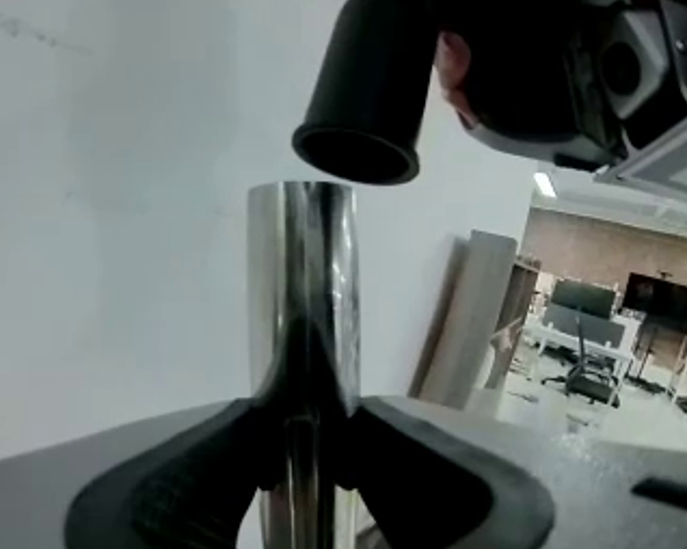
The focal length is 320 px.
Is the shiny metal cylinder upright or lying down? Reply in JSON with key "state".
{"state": "upright"}
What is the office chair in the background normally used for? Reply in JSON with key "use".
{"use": "sitting at a desk"}
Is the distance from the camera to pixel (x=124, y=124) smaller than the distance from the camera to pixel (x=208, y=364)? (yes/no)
Yes
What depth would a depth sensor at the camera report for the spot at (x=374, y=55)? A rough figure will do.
The depth is 0.08 m.
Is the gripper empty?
No, it is holding a shiny metal cylinder.
